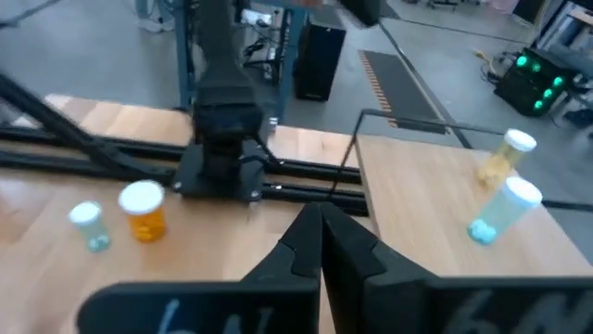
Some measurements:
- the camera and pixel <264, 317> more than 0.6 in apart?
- yes
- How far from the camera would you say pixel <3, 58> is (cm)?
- 202.8 cm
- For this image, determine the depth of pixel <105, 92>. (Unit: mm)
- 1938 mm
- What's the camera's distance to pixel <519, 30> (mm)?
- 4638 mm
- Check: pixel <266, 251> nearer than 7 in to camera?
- no
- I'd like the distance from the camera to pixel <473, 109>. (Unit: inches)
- 106.2 in
